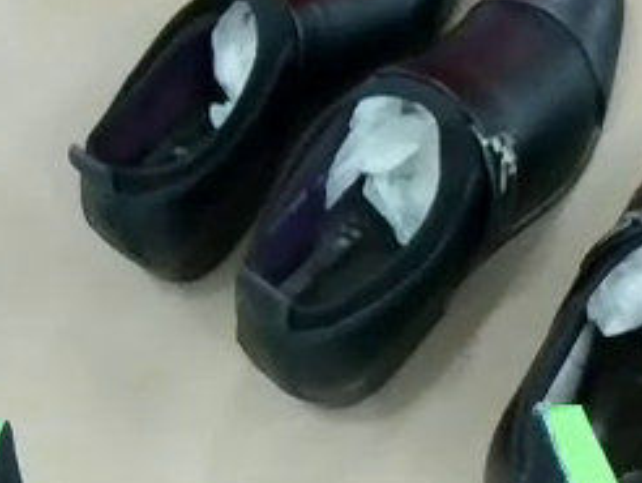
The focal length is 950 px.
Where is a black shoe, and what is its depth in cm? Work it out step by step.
Location: (353, 223)
Edges: (357, 89), (513, 236)
Span in the image = sqrt((513 - 357)**2 + (236 - 89)**2) = 214 px
Actual span ~ 9.4 cm
Distance = focal length * actual span / span in the image = 950 * 9.4 / 214 = 41.7 cm
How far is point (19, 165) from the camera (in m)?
0.542
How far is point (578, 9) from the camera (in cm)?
44.3
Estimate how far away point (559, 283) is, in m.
0.425
